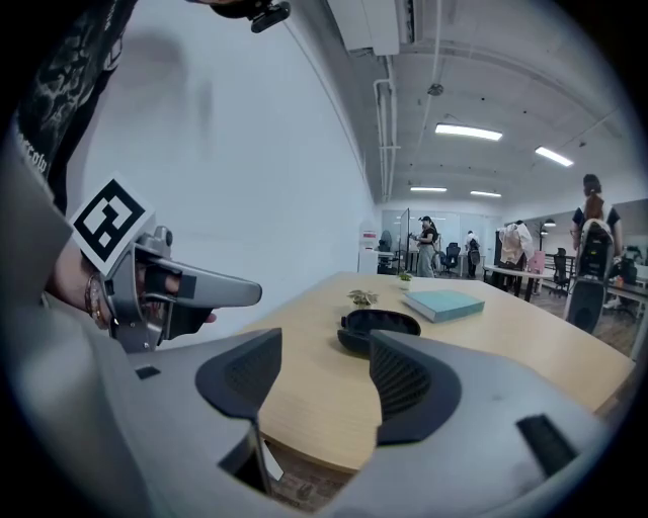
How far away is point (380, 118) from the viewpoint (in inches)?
68.10

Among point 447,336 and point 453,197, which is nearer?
point 447,336

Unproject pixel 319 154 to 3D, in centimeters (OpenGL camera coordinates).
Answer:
(-3.5, 63.5, -85.5)

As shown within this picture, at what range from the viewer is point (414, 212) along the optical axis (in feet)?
15.255

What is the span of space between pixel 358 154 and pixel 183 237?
2.705m

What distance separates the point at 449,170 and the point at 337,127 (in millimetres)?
4894

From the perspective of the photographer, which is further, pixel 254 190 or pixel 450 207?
pixel 450 207

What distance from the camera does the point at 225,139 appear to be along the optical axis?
0.301 meters

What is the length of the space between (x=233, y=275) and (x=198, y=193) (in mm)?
221

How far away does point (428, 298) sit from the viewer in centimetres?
44.5

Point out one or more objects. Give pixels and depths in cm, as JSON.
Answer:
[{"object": "case", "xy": [377, 324], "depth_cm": 34.2}]

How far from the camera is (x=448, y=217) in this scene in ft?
14.174

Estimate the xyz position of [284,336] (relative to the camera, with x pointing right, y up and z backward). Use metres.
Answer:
(-0.092, -0.183, -0.314)

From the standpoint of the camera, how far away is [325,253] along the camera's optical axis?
39.96 inches

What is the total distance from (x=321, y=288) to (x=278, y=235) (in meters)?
0.307

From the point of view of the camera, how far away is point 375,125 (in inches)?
99.19

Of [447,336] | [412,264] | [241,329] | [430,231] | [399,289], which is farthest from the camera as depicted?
[412,264]

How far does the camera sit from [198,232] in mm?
280
